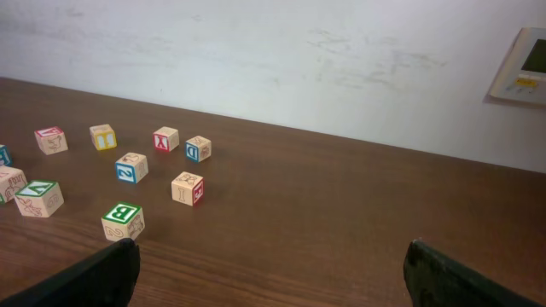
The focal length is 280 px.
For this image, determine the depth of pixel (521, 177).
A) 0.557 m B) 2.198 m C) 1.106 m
A
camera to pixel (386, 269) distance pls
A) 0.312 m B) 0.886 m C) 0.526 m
A
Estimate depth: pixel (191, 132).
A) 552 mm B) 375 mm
A
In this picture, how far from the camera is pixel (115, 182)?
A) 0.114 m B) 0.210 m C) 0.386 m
C
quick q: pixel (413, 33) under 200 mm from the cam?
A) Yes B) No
B
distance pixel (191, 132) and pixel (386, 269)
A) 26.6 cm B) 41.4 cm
B
